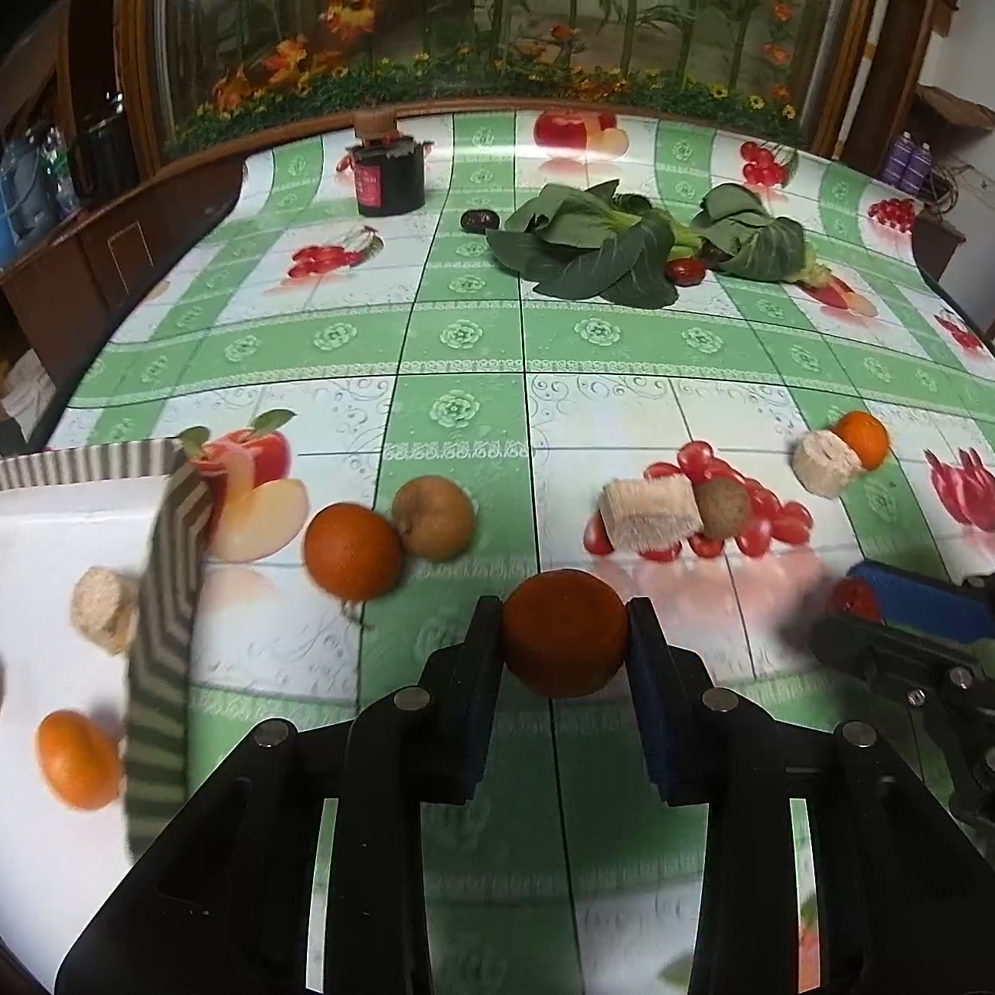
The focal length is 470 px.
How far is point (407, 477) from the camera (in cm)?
17.0
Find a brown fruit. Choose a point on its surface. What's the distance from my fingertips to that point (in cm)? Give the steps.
Where the fingertips would meet: pixel (561, 623), depth ≈ 13.1 cm
Brown fruit: pixel (434, 516), depth ≈ 13.7 cm
Ahead = object depth - fingertip depth = 13.7 - 13.1 = 0.6 cm
Right of the fingertips ≈ -3.8 cm
Down from the fingertips ≈ -3.0 cm
Distance = √(ahead² + right² + down²) = √(0.6² + (-3.8)² + (-3.0)²) = 4.9 cm
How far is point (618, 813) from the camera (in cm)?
11.3
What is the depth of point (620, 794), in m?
0.117
